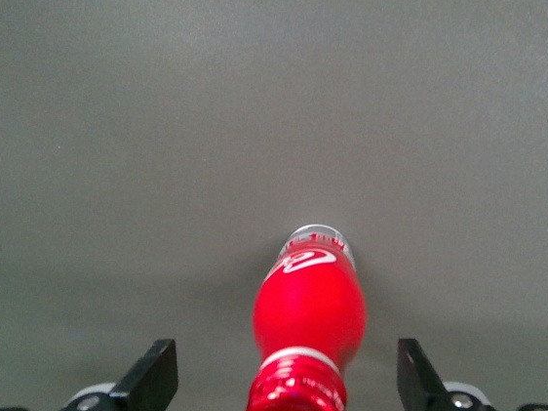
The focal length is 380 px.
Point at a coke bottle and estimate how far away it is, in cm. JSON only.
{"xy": [310, 317], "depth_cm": 13.8}
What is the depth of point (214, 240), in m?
0.278
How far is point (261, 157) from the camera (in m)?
0.269
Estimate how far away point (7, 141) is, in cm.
27.0
